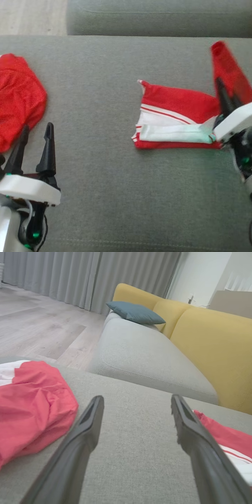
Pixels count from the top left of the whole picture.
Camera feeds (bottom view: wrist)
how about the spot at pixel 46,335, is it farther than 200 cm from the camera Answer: no
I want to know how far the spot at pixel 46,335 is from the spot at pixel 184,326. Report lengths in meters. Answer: Looks like 1.22 m.
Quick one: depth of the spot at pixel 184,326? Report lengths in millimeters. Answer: That's 1406 mm.
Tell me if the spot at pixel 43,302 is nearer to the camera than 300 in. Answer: yes
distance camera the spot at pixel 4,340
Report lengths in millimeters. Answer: 1274 mm from the camera.
